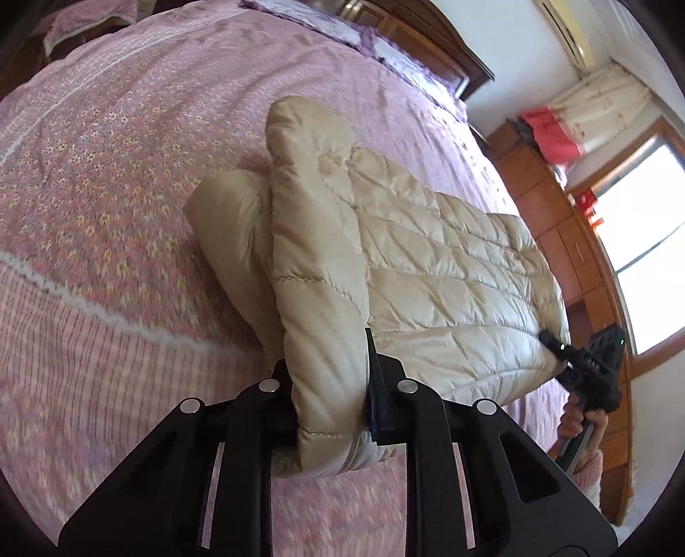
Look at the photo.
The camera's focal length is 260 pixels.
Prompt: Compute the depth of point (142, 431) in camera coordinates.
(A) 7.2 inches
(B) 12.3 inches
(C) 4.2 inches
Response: (C)

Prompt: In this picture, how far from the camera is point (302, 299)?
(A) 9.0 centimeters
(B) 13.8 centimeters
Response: (A)

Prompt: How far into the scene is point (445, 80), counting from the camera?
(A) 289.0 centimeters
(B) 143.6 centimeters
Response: (B)

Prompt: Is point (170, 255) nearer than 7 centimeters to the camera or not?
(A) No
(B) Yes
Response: (A)

